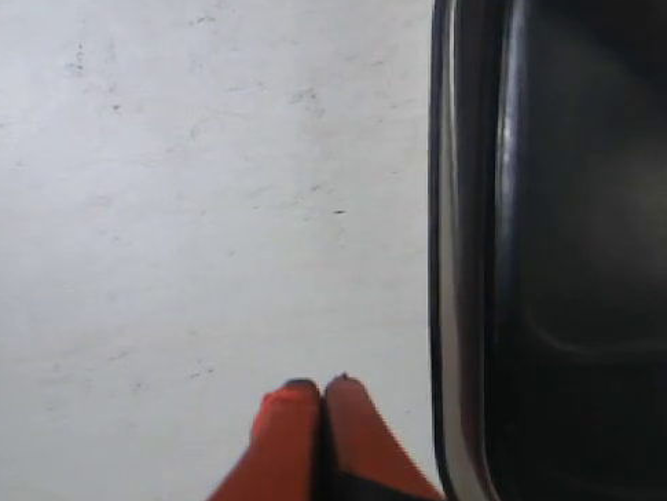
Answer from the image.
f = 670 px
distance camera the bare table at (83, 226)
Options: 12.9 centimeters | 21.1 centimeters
21.1 centimeters
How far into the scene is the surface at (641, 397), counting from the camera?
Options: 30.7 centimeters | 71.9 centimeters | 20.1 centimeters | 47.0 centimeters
20.1 centimeters
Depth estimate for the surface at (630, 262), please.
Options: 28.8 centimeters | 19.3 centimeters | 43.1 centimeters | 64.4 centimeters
19.3 centimeters
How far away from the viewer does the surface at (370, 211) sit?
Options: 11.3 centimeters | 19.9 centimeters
19.9 centimeters
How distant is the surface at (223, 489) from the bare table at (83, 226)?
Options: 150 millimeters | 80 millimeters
150 millimeters
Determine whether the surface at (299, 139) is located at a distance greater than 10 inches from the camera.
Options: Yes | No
No
